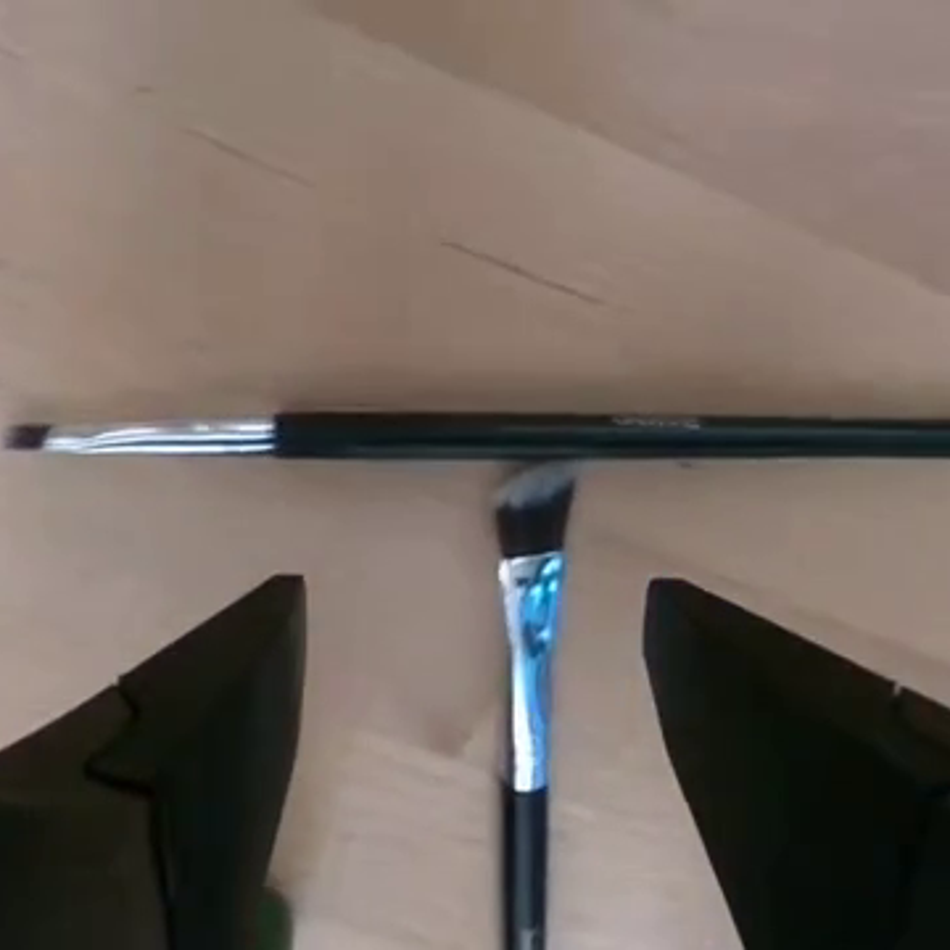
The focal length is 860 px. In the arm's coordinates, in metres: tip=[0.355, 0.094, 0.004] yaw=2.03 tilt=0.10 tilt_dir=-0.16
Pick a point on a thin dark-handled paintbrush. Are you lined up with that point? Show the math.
Thin dark-handled paintbrush: at (526, 671)
Where the gripper would land: (485, 549)
Offset right in the picture ≈ 0.007 m
Offset up in the picture ≈ -0.020 m
Picture right, in the arm's axes = (cos(yaw), sin(yaw)) = (cos(2.03), sin(2.03)) = (-0.443, 0.896)
Picture up, in the arm's axes = (-sin(yaw), cos(yaw)) = (-0.896, -0.443)
Move = offset right × picture right + offset up × picture up = 0.007 × (-0.443, 0.896) + (-0.020) × (-0.896, -0.443) = (0.015, 0.015) m
Goal = tip + move = (0.355, 0.094) + (0.015, 0.015) = (0.370, 0.109) m
Length of the move = √(0.015² + 0.015²) = 0.021 m
Lined up (within 0.02 m)? 0.021 ≥ 0.02, so no
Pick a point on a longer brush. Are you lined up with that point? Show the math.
Longer brush: at (624, 434)
Where the gripper would land: (485, 549)
Offset right in the picture ≈ 0.017 m
Offset up in the picture ≈ 0.018 m
Picture right, in the arm's axes = (cos(yaw), sin(yaw)) = (cos(2.03), sin(2.03)) = (-0.443, 0.896)
Picture up, in the arm's axes = (-sin(yaw), cos(yaw)) = (-0.896, -0.443)
Move = offset right × picture right + offset up × picture up = 0.017 × (-0.443, 0.896) + 0.018 × (-0.896, -0.443) = (-0.024, 0.007) m
Goal = tip + move = (0.355, 0.094) + (-0.024, 0.007) = (0.331, 0.101) m
Length of the move = √((-0.024)² + 0.007²) = 0.025 m
Lined up (within 0.02 m)? 0.025 ≥ 0.02, so no
